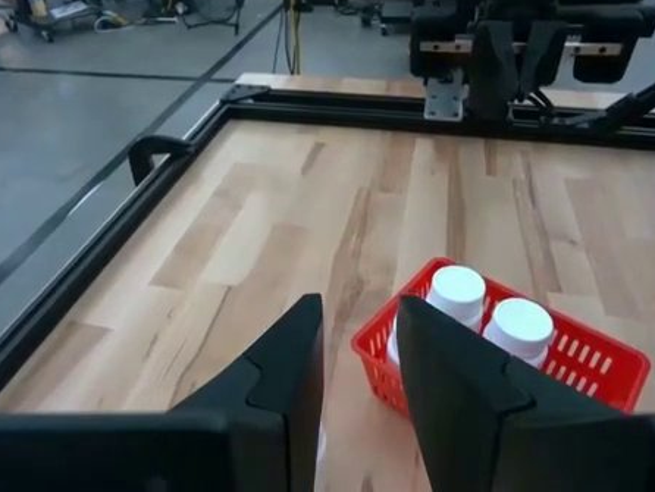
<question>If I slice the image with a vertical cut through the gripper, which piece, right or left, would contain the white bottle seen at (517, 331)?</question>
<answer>right</answer>
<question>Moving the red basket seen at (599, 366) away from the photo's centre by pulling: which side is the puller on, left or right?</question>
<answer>right</answer>
